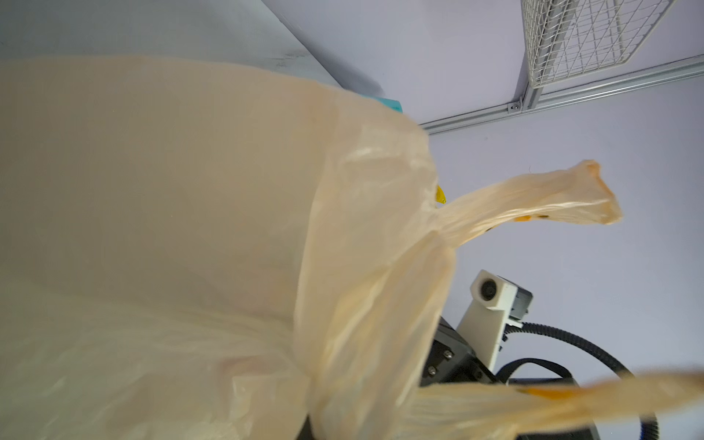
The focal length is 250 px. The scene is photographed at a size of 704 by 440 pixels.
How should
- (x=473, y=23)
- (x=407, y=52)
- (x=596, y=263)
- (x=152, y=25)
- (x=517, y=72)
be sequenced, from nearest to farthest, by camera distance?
(x=152, y=25) < (x=473, y=23) < (x=407, y=52) < (x=517, y=72) < (x=596, y=263)

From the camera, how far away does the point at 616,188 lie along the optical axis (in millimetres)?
587

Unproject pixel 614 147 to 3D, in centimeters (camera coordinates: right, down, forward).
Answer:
(64.6, -15.5, 59.3)

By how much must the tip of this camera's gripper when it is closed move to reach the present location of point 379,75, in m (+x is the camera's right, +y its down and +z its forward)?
(0.076, -0.347, 0.460)

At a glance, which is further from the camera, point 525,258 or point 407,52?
point 525,258

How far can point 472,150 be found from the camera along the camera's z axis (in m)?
0.74

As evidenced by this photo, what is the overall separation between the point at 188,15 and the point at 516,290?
1.375ft

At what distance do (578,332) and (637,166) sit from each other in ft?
1.28

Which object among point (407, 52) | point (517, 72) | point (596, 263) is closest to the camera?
point (407, 52)

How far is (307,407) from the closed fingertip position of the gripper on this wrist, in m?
0.02

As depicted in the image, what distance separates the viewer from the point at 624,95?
23.11 inches

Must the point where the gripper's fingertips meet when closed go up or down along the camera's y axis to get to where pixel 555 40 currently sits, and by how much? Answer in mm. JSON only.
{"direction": "up", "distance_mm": 336}

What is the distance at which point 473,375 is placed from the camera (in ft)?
0.76

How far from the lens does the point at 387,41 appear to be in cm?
46.1

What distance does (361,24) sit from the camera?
42.2 centimetres

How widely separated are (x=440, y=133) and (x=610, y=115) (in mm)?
391

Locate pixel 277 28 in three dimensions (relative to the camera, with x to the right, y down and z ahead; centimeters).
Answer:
(-10.3, -26.5, 37.2)

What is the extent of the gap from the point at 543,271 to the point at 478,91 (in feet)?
1.54

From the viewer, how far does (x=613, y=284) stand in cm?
58.1

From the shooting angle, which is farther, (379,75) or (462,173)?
(462,173)

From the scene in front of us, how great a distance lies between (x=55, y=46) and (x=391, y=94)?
58.8cm

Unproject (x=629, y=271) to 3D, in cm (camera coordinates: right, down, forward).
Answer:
(65.5, 11.9, 56.9)

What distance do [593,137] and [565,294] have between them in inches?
14.66

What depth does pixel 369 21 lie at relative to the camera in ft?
1.37

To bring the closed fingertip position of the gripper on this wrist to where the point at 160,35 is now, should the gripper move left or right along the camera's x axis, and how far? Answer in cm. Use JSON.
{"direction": "left", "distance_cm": 16.8}

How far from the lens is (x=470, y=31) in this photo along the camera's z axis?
17.50 inches

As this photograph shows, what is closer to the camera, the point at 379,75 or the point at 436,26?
the point at 436,26
